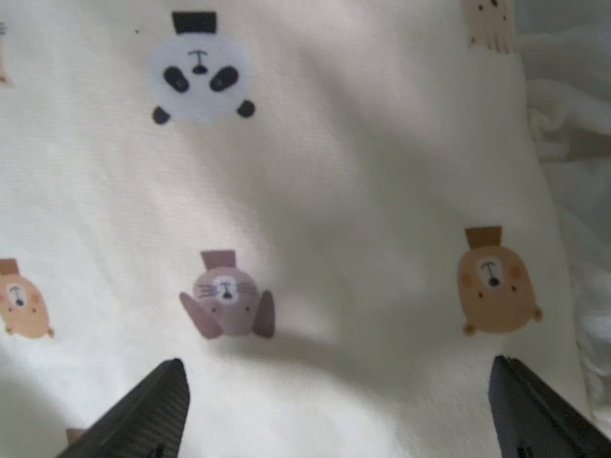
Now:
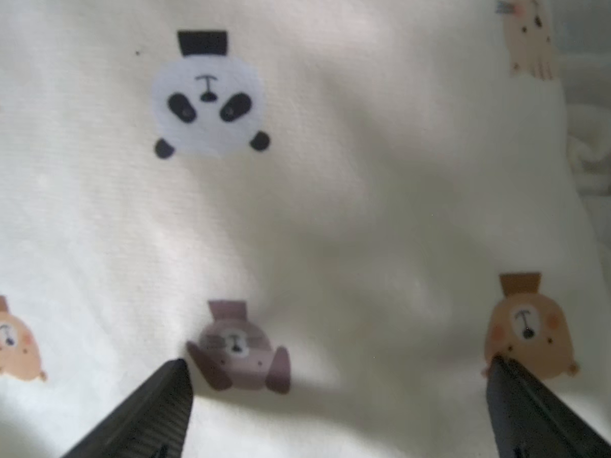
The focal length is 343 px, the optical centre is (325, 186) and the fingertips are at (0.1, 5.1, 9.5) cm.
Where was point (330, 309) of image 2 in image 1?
[313, 259]
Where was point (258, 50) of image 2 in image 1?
[244, 28]
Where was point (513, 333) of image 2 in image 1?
[480, 281]
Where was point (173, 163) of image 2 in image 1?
[169, 129]
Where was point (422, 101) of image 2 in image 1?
[389, 71]
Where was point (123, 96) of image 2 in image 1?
[124, 70]
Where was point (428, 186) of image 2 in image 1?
[399, 149]
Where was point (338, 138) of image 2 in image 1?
[315, 105]
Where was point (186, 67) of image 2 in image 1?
[180, 43]
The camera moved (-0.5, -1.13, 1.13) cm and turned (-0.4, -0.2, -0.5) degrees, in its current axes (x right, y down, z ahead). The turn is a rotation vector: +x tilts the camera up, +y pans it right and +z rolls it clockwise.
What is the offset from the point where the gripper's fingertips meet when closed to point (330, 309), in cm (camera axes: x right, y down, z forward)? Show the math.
In image 1: (313, 259)
Lens distortion: small
Corrected for the turn = (313, 259) rotated by (0.4, 0.2, 0.5) degrees = (314, 256)
Shift in y = 256 - 309 = -53 px
Pixels from centre = 256 - 186 = 70 px
Depth = (focal length · move down - pixels from centre · move ahead) / shift = (343 · (-1.13) - 70 · 1.13) / (-53) = (-387.59 - 79.1) / (-53) = -466.69 / (-53) = 8.8 cm
Right of the camera ≈ 0.1 cm
Down from the camera ≈ 3.0 cm
From the fingertips = (right, down, depth) - fingertips = (0.1, 3.0, 8.8) - (0.1, 5.1, 9.5) = (0.0, -2.1, -0.7) cm
Would closing now pinch that exact spot? no
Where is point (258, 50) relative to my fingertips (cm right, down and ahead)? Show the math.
In image 1: (244, 28)
Lens distortion: small
Corrected for the turn = (244, 28) rotated by (0.4, 0.2, 0.5) degrees = (246, 25)
Shift in y = 25 - 50 = -25 px
Pixels from centre = 25 - 186 = -161 px
Depth = (focal length · move down - pixels from centre · move ahead) / shift = (343 · (-1.13) - (-161) · 1.13) / (-25) = (-387.59 - (-181.93)) / (-25) = -205.66 / (-25) = 8.2 cm
Right of the camera ≈ -1.6 cm
Down from the camera ≈ -3.1 cm
From the fingertips = (right, down, depth) - fingertips = (-1.6, -3.1, 8.2) - (0.1, 5.1, 9.5) = (-1.7, -8.2, -1.3) cm
Would closing now pinch that exact spot? no
